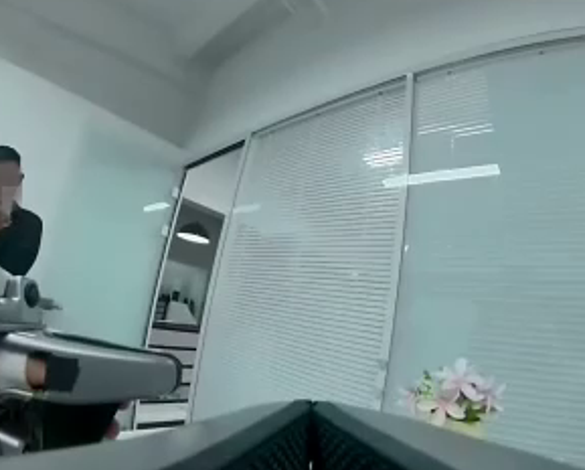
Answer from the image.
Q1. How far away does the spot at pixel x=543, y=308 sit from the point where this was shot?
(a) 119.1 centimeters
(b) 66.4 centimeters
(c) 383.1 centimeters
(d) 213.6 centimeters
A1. b

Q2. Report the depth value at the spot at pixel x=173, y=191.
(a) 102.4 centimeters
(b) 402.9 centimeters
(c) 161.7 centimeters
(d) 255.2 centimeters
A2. d

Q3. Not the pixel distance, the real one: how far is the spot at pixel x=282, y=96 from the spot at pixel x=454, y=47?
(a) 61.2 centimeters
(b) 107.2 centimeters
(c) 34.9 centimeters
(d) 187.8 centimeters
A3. b

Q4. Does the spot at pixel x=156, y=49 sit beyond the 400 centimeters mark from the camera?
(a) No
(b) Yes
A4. a

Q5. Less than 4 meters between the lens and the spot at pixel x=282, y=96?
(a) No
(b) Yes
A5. b

